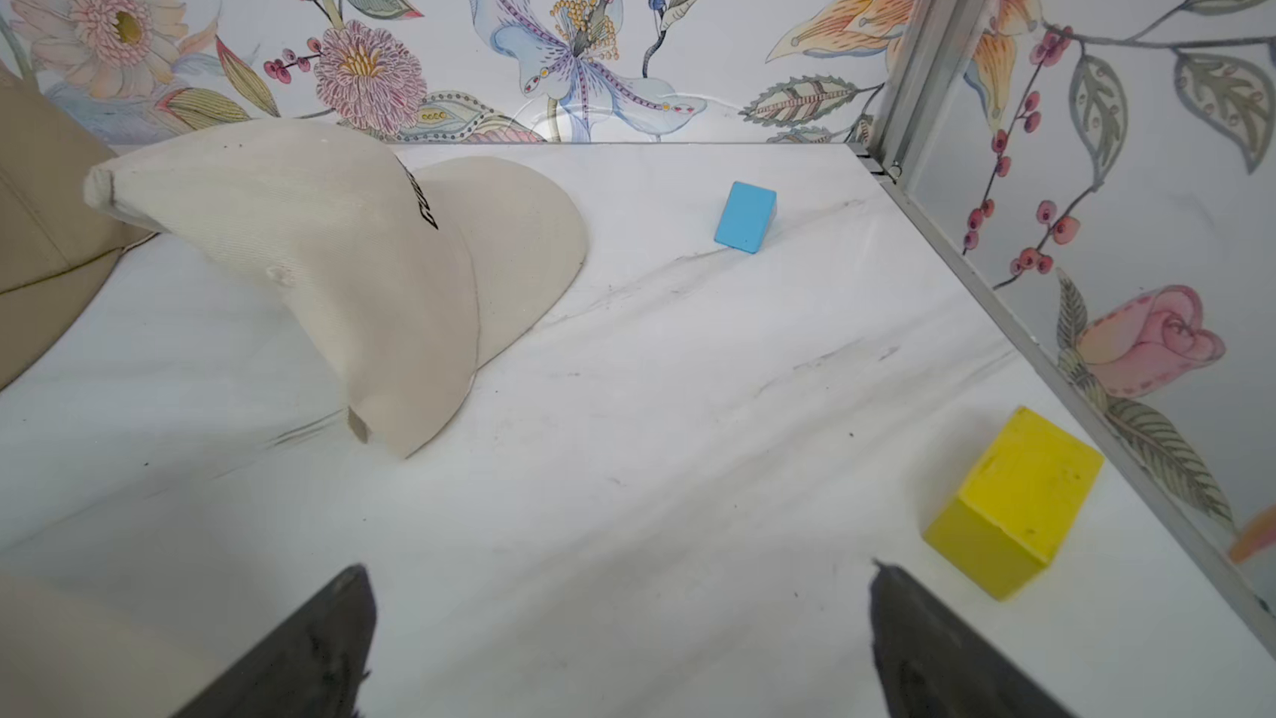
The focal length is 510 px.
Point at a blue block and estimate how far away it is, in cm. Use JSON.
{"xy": [750, 202], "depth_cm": 32.5}
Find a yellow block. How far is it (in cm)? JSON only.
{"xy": [1000, 528], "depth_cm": 16.8}
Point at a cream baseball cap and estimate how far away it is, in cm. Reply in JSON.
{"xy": [418, 267], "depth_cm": 21.3}
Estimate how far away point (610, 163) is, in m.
0.403
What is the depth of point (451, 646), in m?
0.163
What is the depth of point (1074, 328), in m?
0.328
